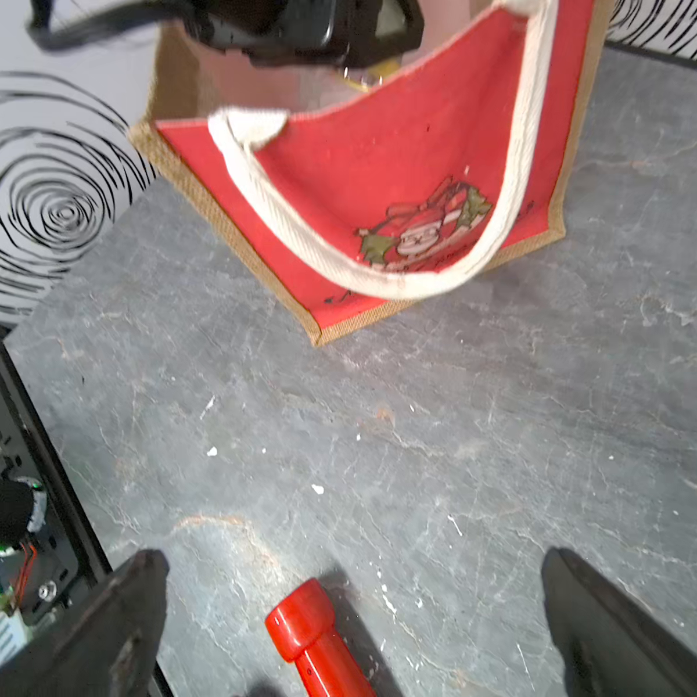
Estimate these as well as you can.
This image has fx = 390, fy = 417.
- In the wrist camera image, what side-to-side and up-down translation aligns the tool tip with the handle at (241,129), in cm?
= left 5.1 and up 9.1
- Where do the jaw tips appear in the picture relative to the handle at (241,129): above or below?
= below
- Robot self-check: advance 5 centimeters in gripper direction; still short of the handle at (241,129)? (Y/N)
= Y
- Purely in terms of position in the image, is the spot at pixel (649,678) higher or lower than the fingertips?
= lower
